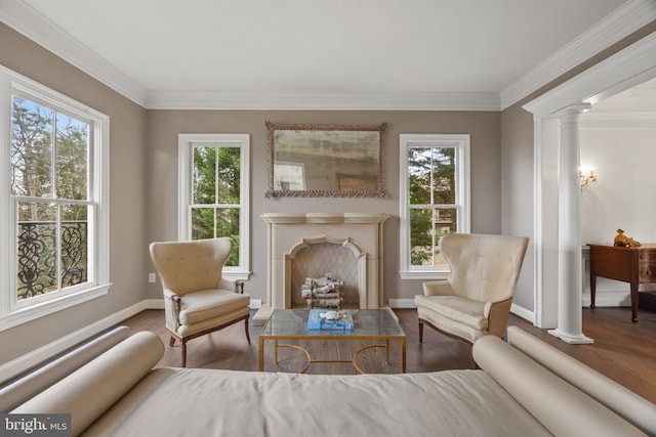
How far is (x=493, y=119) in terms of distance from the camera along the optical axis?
397 cm

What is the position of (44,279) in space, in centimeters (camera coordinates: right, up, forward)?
(-244, -53, 262)

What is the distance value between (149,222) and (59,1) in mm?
2365

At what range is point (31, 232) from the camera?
249 cm

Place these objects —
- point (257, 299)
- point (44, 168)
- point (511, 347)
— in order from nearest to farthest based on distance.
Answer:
1. point (511, 347)
2. point (44, 168)
3. point (257, 299)

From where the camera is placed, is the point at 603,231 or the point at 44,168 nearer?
the point at 44,168

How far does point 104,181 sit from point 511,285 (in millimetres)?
4051

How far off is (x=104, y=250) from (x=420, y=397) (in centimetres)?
344

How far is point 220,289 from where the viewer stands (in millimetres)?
3047

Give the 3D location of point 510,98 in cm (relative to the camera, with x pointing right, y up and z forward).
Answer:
(225, 147, 374)

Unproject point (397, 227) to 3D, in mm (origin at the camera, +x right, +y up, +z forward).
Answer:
(900, -120, 3957)

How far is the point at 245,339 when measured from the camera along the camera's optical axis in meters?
2.94

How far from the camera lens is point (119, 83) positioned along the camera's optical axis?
3359 millimetres

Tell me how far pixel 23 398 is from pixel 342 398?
3.23ft

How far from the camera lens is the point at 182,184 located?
12.8ft

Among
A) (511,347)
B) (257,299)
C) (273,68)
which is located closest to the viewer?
(511,347)

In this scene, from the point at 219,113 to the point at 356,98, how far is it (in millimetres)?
1756

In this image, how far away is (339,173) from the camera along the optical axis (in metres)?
3.90

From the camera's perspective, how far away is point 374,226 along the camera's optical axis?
12.1 feet

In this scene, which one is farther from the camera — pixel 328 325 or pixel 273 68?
pixel 273 68

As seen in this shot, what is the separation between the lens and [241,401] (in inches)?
41.1

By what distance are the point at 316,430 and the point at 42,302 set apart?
2841 millimetres
